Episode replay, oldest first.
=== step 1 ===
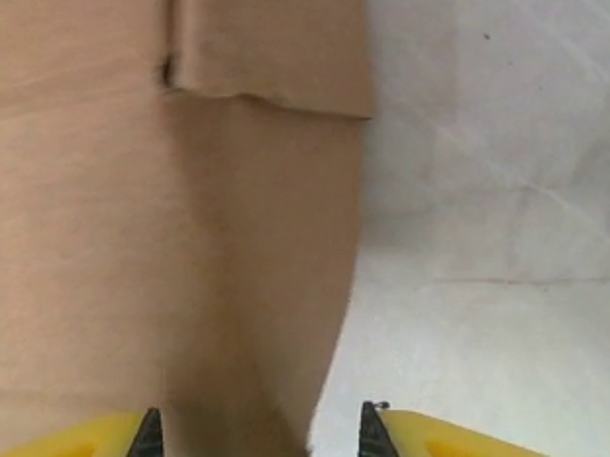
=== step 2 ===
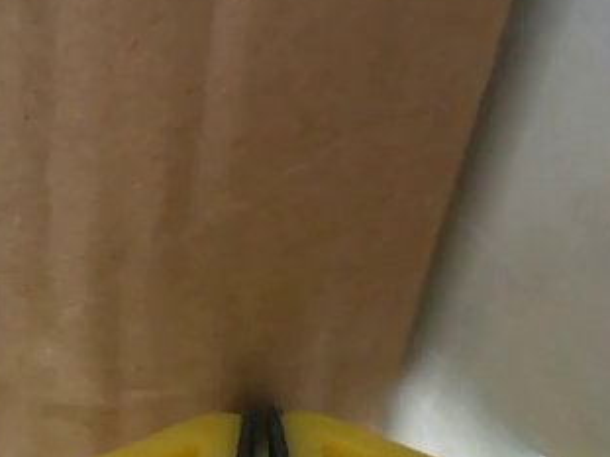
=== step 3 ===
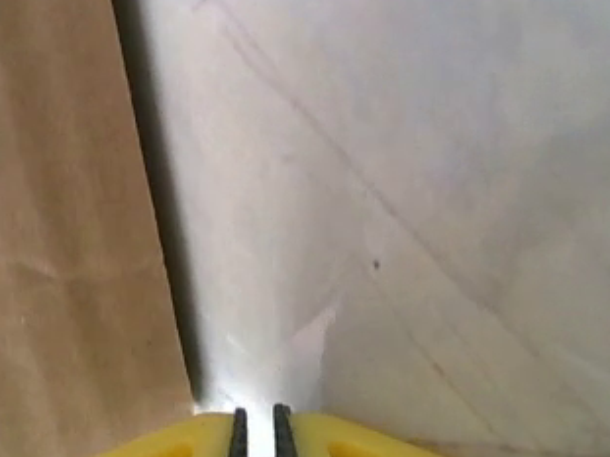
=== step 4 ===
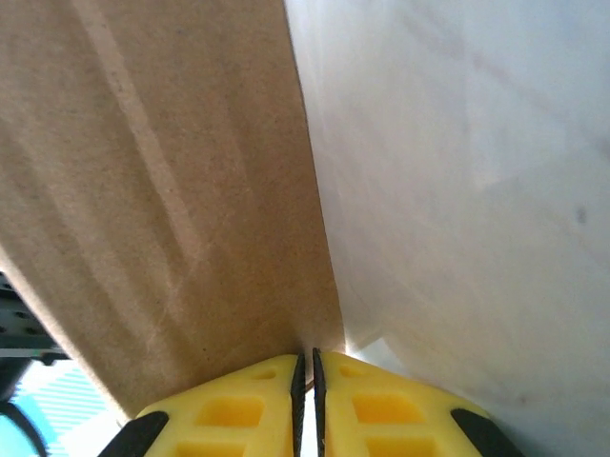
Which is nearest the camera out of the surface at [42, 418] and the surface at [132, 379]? The surface at [132, 379]
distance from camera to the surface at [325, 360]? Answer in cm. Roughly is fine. 8cm
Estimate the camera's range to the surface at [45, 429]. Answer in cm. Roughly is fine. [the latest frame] 53cm
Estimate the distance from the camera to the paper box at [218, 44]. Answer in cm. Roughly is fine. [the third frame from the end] 7cm
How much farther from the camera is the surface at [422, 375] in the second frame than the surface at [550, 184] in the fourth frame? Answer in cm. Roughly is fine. 6cm
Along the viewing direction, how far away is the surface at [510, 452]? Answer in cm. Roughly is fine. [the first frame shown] 8cm
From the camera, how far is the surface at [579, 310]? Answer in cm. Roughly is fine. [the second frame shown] 8cm
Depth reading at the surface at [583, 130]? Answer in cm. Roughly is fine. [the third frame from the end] 8cm
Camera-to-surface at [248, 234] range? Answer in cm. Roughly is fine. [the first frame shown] 9cm
